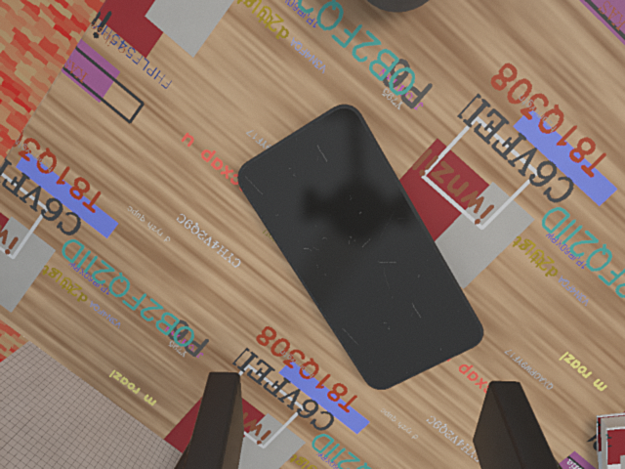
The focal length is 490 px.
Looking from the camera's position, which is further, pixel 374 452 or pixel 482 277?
pixel 374 452

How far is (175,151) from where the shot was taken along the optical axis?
0.27 metres

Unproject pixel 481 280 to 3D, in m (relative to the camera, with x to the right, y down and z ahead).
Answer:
(0.094, 0.026, 0.272)

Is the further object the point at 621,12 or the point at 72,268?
the point at 72,268

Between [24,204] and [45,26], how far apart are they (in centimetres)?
96.2

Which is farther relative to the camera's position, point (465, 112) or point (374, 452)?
point (374, 452)

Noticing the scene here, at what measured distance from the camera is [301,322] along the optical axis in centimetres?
28.6

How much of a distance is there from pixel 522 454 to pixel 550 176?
0.18 meters

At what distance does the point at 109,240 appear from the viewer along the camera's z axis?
0.28 meters

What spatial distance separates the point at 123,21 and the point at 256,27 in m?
0.07

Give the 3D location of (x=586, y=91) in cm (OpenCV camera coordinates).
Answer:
(13.5, -7.1, 24.2)

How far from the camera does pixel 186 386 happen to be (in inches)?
11.94

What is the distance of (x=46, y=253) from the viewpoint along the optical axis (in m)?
0.29

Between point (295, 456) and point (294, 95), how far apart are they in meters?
0.22

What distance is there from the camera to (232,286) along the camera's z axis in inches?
11.16

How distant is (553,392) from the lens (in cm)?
28.6

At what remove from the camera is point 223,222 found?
0.898 ft
